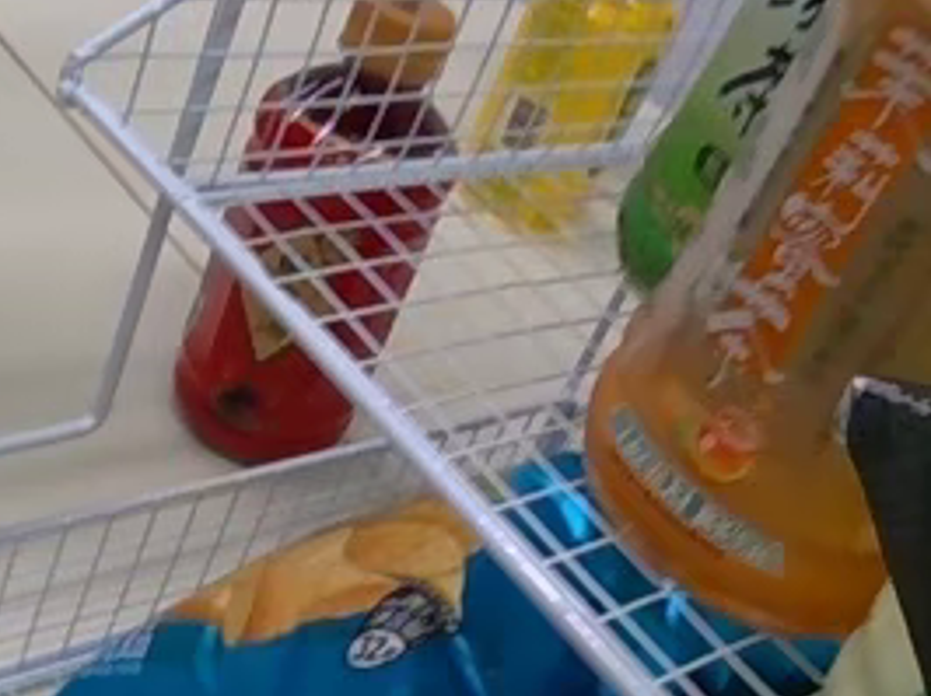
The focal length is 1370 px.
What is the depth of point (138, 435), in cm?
43.2
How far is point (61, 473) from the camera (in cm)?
40.8
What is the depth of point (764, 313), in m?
0.19
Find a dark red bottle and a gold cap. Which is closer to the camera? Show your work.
Dark red bottle: pixel (253, 393), depth: about 41.8 cm
Gold cap: pixel (400, 29), depth: about 38.0 cm
Comparison: 38.0 < 41.8
Closer: gold cap
